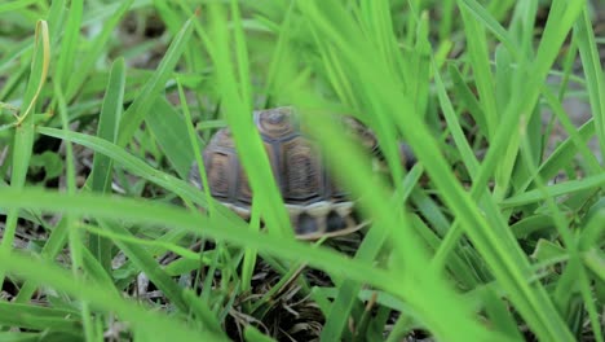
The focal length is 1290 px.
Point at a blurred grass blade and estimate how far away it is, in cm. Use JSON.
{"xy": [101, 159], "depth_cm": 40.7}
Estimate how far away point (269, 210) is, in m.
0.368
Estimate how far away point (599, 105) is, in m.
0.394
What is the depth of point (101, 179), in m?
0.406
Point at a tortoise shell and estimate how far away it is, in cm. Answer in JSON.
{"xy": [288, 174], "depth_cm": 46.9}
